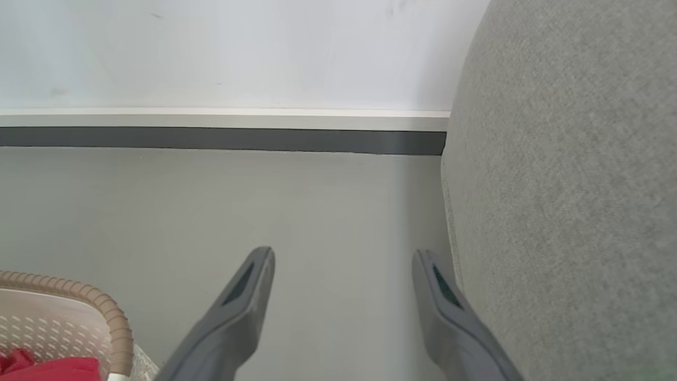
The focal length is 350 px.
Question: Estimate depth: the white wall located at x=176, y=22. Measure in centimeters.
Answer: 43.9 cm

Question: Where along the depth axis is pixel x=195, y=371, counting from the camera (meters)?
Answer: 0.064 m

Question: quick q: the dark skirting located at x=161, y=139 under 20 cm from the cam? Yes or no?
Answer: no

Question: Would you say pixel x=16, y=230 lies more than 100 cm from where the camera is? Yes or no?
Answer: no

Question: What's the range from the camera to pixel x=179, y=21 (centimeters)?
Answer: 43.7 cm

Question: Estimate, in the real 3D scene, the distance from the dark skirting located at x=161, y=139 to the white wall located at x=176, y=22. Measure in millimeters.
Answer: 175 mm

